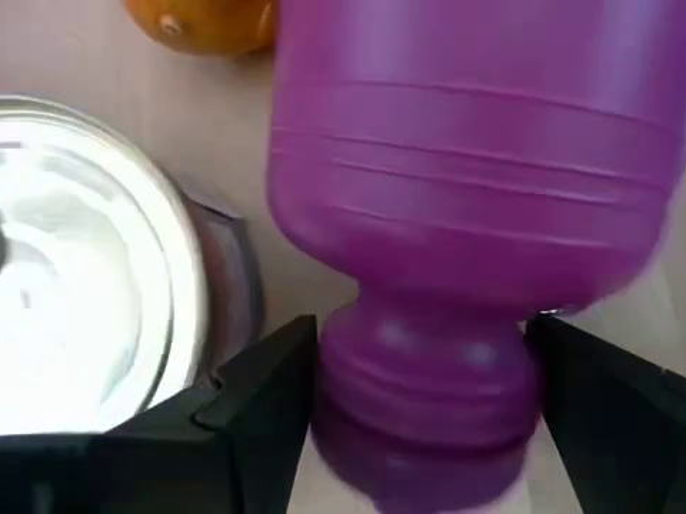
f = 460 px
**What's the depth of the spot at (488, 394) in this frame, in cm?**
7.1 cm

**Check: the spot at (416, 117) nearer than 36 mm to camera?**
no

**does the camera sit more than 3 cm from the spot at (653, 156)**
yes

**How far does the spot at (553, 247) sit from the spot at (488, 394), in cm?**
2.6 cm

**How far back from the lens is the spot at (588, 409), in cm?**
7.7 cm

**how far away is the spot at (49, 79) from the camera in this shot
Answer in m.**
0.137 m

